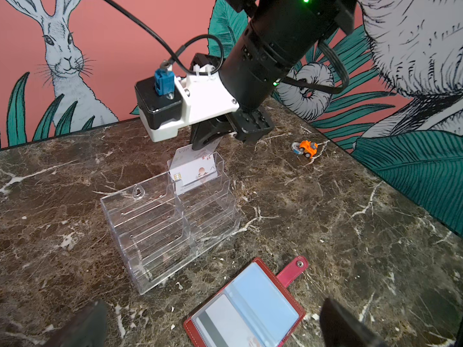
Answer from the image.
Q1. How much does the wrist need to advance for the fingertips to be even with the credit card?
a. 0.042 m b. 0.070 m c. 0.118 m
A1. c

Q2. From the wrist camera's point of view, how high or low is the credit card relative to the gripper's aim?
a. down: 0.209 m b. up: 0.209 m
A2. a

Q3. Give the horizontal offset in the image from the fingertips to the credit card.
a. right: 0.024 m b. left: 0.024 m
A3. a

